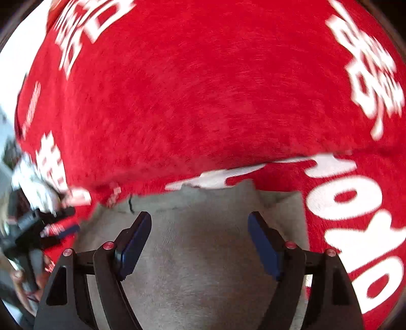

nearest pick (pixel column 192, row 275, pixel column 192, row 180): pixel column 192, row 275
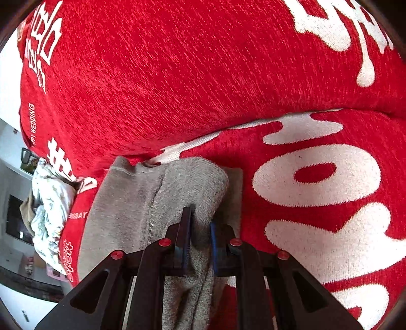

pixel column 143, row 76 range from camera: 12.4 cm
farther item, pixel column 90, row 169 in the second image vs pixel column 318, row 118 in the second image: pixel column 90, row 169 in the second image
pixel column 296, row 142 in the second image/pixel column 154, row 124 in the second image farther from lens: pixel column 154, row 124 in the second image
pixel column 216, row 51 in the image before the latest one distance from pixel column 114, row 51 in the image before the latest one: 13.6 cm
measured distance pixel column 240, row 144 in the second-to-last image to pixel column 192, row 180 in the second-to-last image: 11.9 cm
